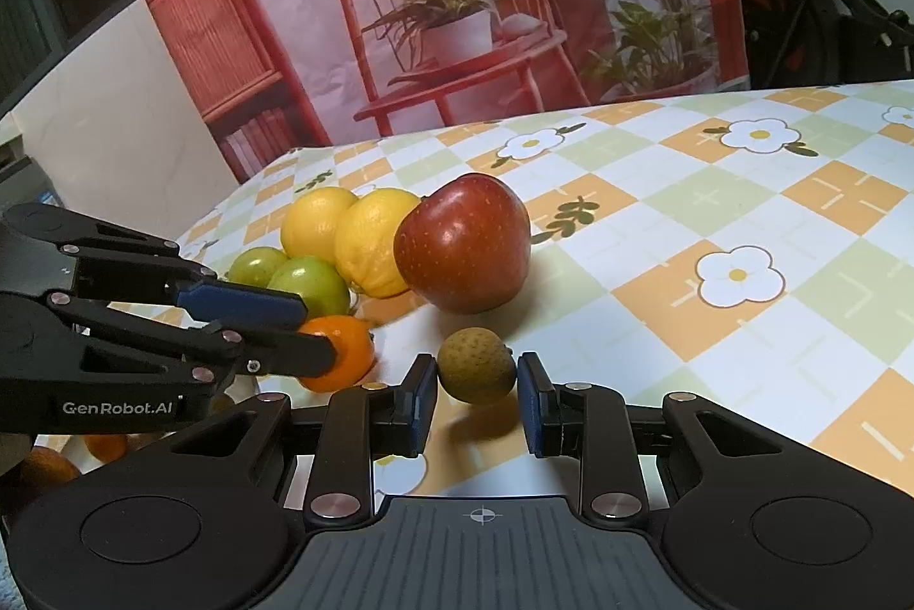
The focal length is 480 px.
In a top-to-bottom list of what's in the photo, would the red apple be placed after the small tan round fruit seen at 475,361?
Answer:
no
Which has less clearance from the photo's top edge, the small tan round fruit seen at 475,361 or the red apple?
Answer:
the red apple
